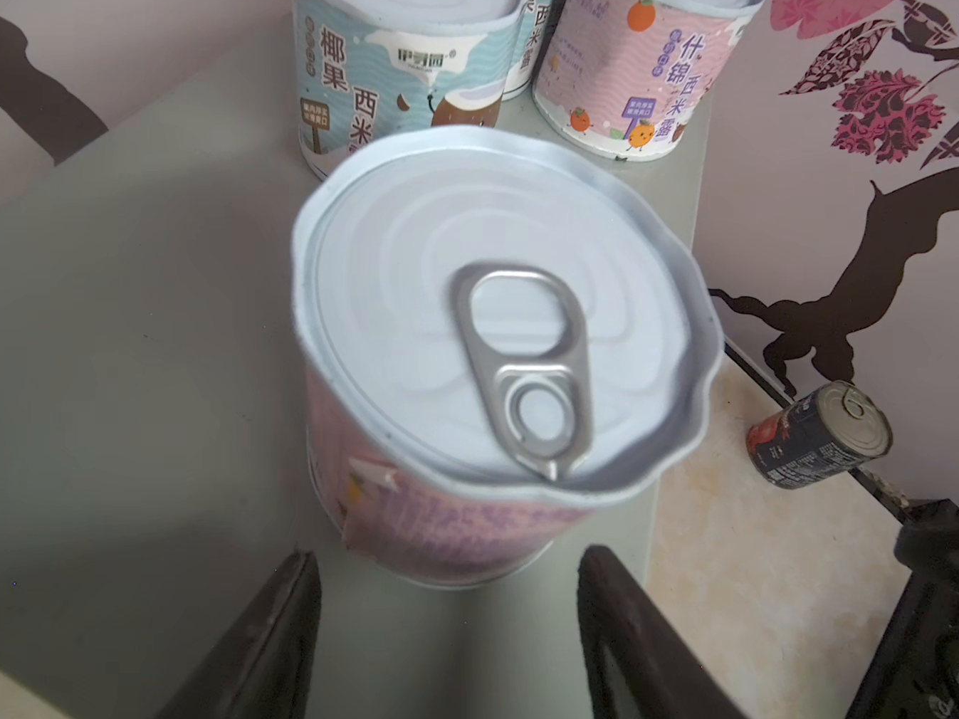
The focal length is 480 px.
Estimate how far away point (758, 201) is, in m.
0.59
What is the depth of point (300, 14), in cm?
13.8
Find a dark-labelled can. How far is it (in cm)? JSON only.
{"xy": [819, 438], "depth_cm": 47.0}
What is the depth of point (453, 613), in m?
0.11
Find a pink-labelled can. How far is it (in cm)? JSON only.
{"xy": [662, 4], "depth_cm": 16.8}
